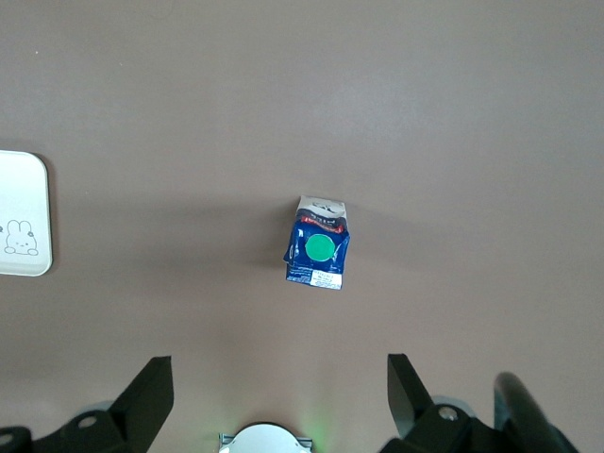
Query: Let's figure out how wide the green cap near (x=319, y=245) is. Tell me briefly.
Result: Roughly 3.5 centimetres.
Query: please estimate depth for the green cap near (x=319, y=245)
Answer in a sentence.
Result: That's 43.7 centimetres.
